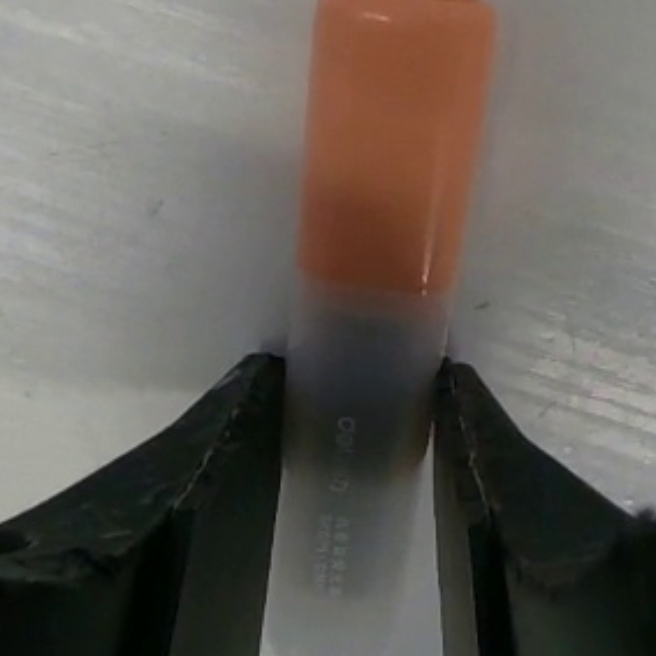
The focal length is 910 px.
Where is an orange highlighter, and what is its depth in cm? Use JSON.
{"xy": [404, 42], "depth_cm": 11.6}
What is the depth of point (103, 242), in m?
0.141
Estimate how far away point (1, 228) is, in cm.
14.0
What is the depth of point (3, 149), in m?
0.135
